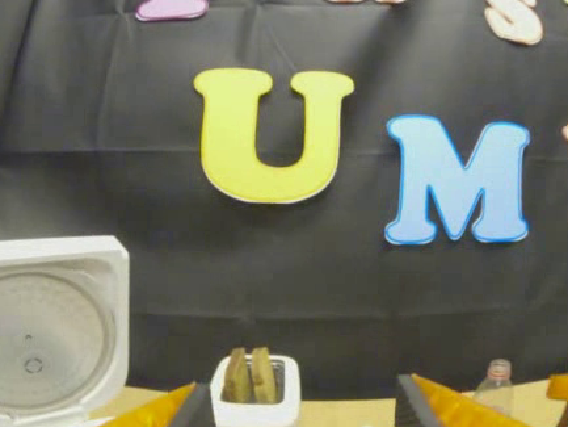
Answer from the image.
**depth from camera for the spot at pixel <419, 26>**
The spot at pixel <419, 26> sits about 91.0cm away.

**What's the distance between the spot at pixel <235, 319> and the spot at pixel <218, 82>?**
Looks like 62.0cm.

**Need depth of the spot at pixel <79, 17> from the camera.**
It's roughly 91.4cm from the lens.

**depth of the spot at pixel <218, 82>**
About 91.7cm from the camera.

**Check: the spot at pixel <295, 268> nearer than 200cm to camera?**
Yes

**The spot at pixel <419, 26> is how far from the spot at pixel <343, 338>?**
I'd say 87.9cm.

**Kindly provide the distance between the spot at pixel <295, 268> and the spot at pixel <79, 17>.**
The distance is about 93.5cm.

**The spot at pixel <75, 55> is how far from the camera?**
Depth: 91.0cm.

